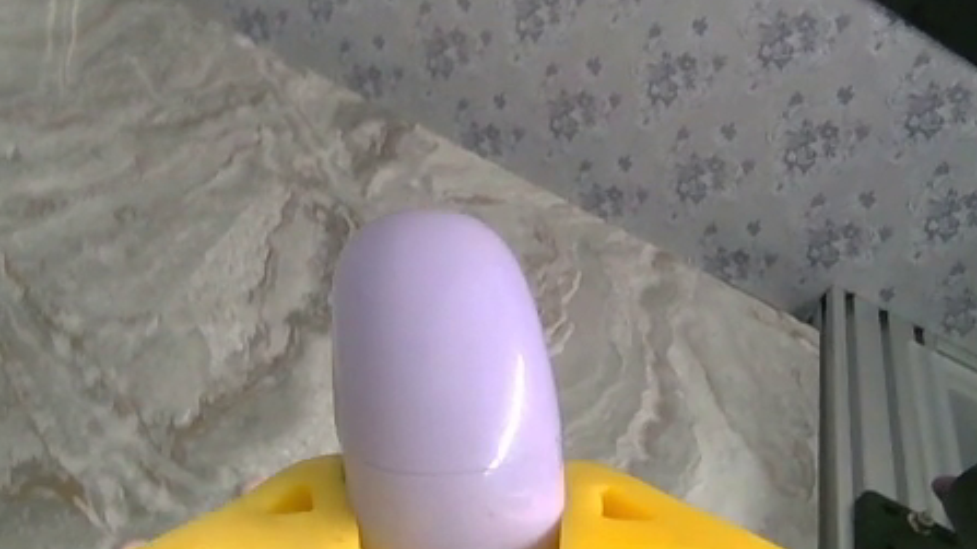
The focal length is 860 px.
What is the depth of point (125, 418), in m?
0.400
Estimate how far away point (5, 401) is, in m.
0.387
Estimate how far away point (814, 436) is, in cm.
54.6
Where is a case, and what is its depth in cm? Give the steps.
Location: (444, 416)
Endpoints: (343, 463), (559, 427)
Apparent size = √((559 − 343)² + (463 − 427)²) = 219 px
Physical size ≈ 1.9 cm
Depth = focal length × physical size ÷ apparent size = 860 × 1.9 ÷ 219 = 7.5 cm
